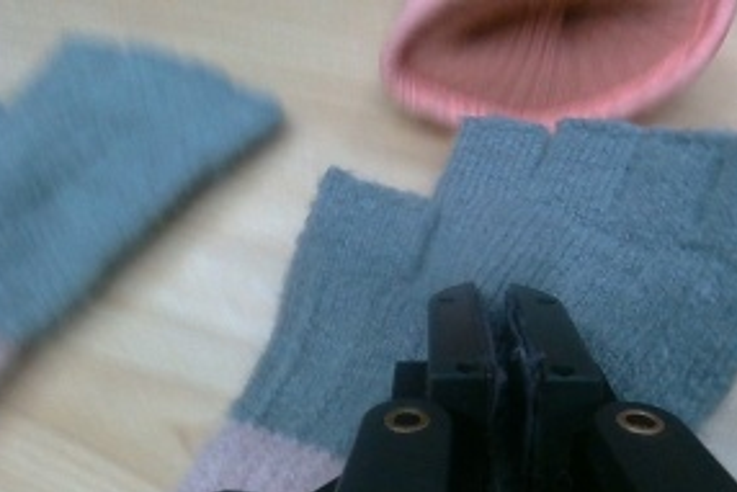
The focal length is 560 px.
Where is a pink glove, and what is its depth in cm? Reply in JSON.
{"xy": [542, 60], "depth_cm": 16.7}
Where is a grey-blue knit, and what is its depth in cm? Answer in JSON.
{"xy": [130, 122], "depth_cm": 17.2}
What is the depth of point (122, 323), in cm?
14.8
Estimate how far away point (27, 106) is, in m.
0.177
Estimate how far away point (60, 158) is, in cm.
16.3
